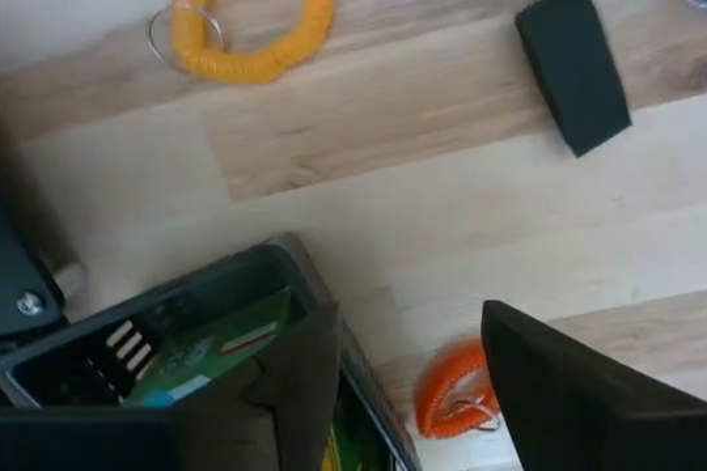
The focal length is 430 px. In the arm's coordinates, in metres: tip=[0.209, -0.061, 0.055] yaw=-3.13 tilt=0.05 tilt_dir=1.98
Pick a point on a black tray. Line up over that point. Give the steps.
Black tray: at (47, 343)
Going straight down, the gripper lands at: (399, 219)
Offset right in the picture ≈ -0.117 m
Offset up in the picture ≈ -0.024 m
Picture right, in the arm's axes = (cos(yaw), sin(yaw)) = (cos(-3.13), sin(-3.13)) = (-1.000, -0.012)
Picture up, in the arm's axes = (-sin(yaw), cos(yaw)) = (0.012, -1.000)
Move = offset right × picture right + offset up × picture up = -0.117 × (-1.000, -0.012) + (-0.024) × (0.012, -1.000) = (0.117, 0.025) m
Target = tip + move = (0.209, -0.061) + (0.117, 0.025) = (0.326, -0.036) m
Length of the move = √(0.117² + 0.025²) = 0.120 m
Lined up before the move (within 0.02 m)? 0.120 ≥ 0.02, so no
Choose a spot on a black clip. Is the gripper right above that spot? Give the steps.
Black clip: at (574, 71)
Going straight down, the gripper lands at: (399, 219)
Offset right in the picture ≈ 0.055 m
Offset up in the picture ≈ 0.057 m
Picture right, in the arm's axes = (cos(yaw), sin(yaw)) = (cos(-3.13), sin(-3.13)) = (-1.000, -0.012)
Picture up, in the arm's axes = (-sin(yaw), cos(yaw)) = (0.012, -1.000)
Move = offset right × picture right + offset up × picture up = 0.055 × (-1.000, -0.012) + 0.057 × (0.012, -1.000) = (-0.054, -0.058) m
Target = tip + move = (0.209, -0.061) + (-0.054, -0.058) = (0.155, -0.119) m
Length of the move = √((-0.054)² + (-0.058)²) = 0.079 m
Lined up (within 0.02 m)? 0.079 ≥ 0.02, so no
